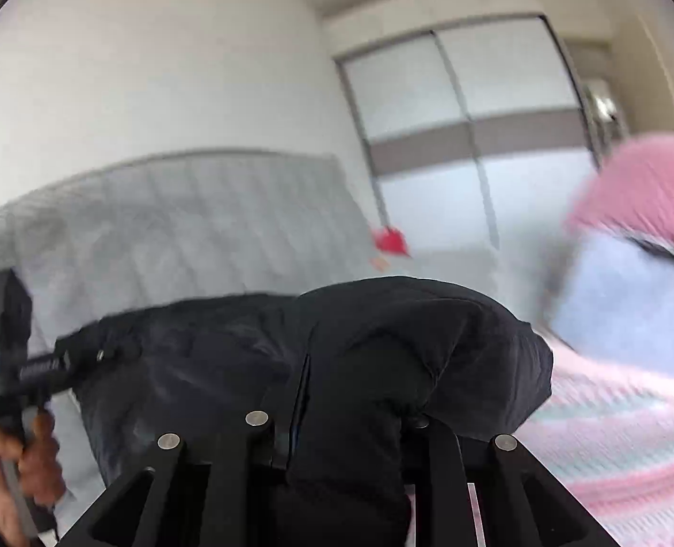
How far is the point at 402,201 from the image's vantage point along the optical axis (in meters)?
2.052

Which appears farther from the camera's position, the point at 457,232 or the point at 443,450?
the point at 457,232

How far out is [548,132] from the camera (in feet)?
4.473

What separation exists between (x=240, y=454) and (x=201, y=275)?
2.306 ft

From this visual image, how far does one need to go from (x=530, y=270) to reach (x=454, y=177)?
118.1 cm

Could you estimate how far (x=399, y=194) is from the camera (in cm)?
204.5

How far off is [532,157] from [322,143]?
4.448 feet

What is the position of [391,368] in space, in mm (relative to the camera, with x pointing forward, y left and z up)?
(91, -18, -31)

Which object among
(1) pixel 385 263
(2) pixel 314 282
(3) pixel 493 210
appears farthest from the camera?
(3) pixel 493 210

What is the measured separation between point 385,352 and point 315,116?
1.727 metres

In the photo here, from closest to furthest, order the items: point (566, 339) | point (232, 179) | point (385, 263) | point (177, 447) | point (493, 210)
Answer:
point (177, 447) < point (566, 339) < point (232, 179) < point (385, 263) < point (493, 210)

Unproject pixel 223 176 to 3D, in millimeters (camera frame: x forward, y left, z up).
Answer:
(833, 355, 308)

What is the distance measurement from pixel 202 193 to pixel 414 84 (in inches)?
68.81

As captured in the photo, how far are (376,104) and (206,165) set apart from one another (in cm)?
160.1

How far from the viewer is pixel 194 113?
0.838m

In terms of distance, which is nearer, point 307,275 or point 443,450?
point 443,450

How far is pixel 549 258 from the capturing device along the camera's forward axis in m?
0.878

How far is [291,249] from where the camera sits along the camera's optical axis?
39.62 inches

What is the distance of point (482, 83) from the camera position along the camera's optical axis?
1477mm

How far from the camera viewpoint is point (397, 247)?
6.479ft

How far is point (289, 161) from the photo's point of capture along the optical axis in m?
1.153

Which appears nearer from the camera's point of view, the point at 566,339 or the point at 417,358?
the point at 417,358

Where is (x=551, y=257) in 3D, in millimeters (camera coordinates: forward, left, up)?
(879, -802, 67)
